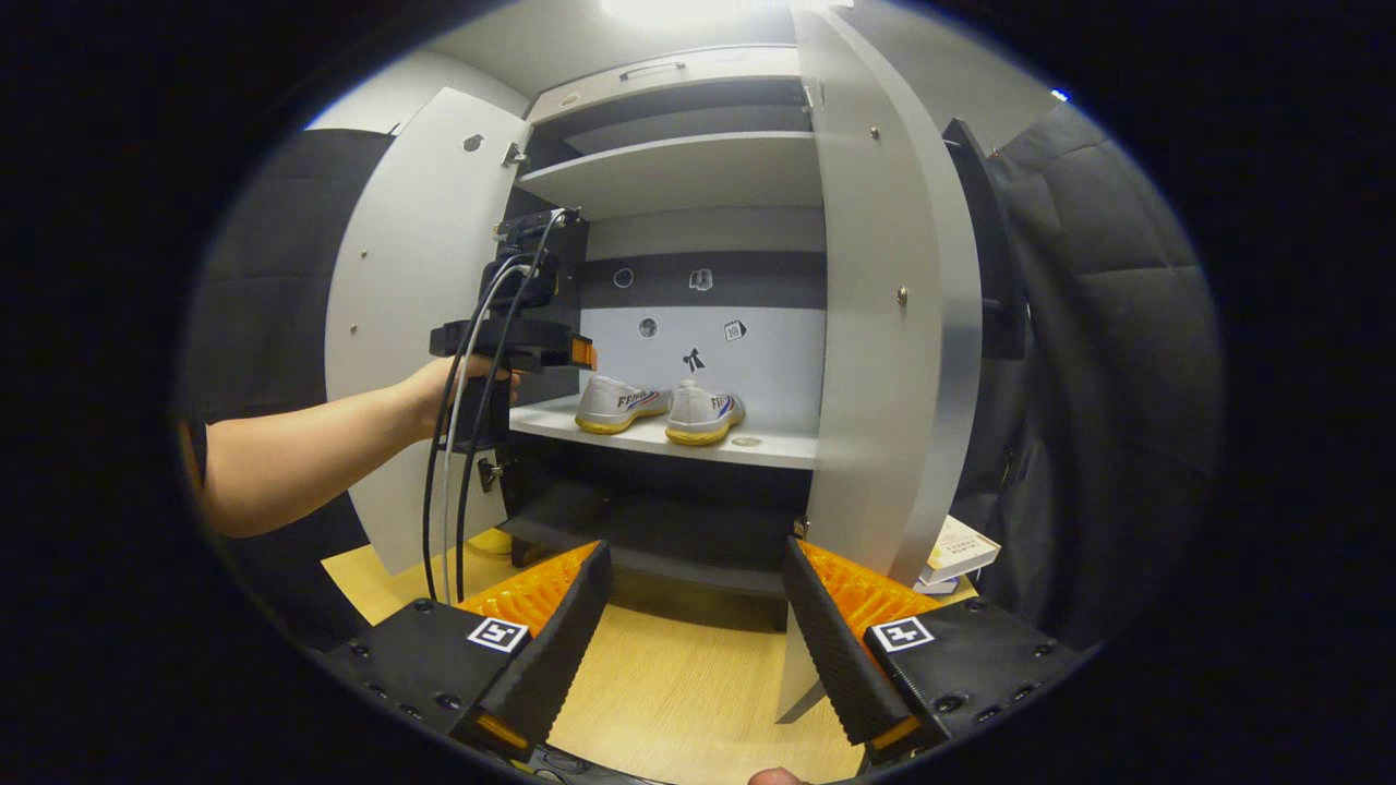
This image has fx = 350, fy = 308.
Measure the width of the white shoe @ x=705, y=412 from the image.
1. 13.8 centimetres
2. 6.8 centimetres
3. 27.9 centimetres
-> 2
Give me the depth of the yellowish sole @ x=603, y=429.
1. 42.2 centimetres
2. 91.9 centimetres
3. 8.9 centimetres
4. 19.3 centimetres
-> 1
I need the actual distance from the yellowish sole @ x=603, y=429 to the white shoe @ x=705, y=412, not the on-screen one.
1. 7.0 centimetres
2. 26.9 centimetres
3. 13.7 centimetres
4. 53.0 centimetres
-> 3
